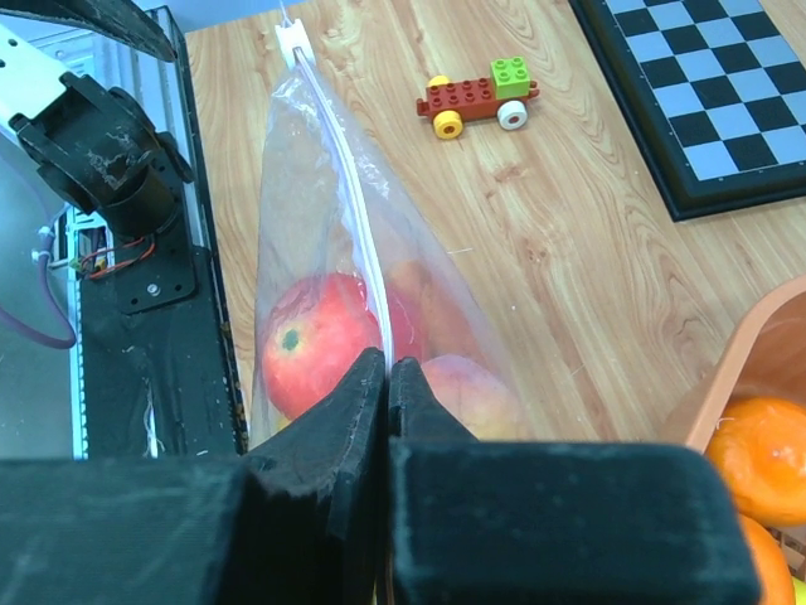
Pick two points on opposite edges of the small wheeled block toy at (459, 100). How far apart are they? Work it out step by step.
Real size ≈ 11.9 cm
Edge pixels: (417, 107), (538, 89)
Size in the image = sqrt((538 - 417)^2 + (107 - 89)^2) = 122 px
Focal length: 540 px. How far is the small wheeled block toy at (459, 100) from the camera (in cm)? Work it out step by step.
Distance from the camera = focal length * real size / size in the image = 540 * 11.9 / 122 = 52.7 cm
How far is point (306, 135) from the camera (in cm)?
19.9
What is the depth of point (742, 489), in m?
0.316
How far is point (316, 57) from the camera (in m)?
0.602
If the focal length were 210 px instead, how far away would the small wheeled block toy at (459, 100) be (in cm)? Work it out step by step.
Distance from the camera = focal length * real size / size in the image = 210 * 11.9 / 122 = 20.5 cm
